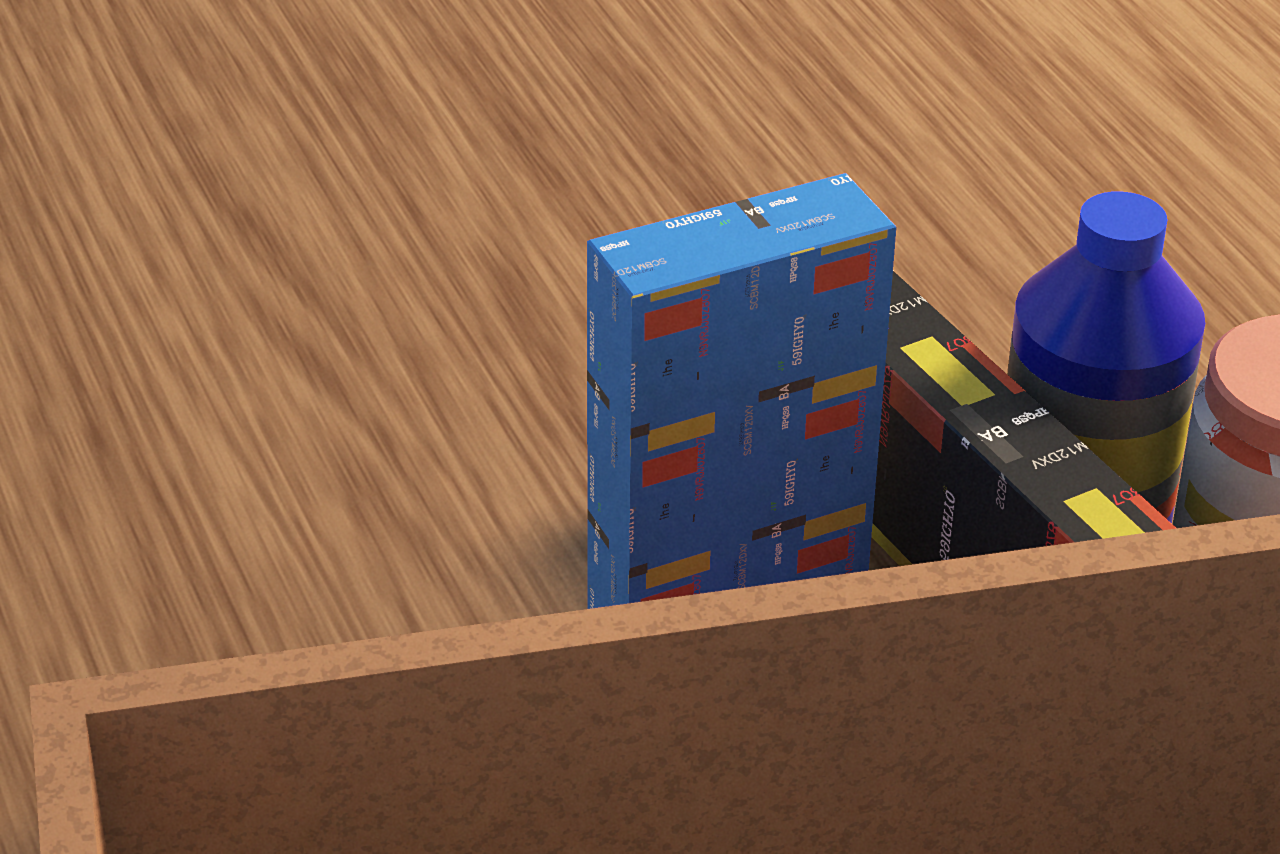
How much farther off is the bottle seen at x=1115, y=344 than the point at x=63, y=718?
24.3 cm

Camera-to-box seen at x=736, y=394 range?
93.5 cm

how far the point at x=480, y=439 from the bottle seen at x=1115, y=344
25.8 cm

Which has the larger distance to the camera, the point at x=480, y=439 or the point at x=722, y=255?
the point at x=480, y=439

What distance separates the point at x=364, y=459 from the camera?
109.2 cm

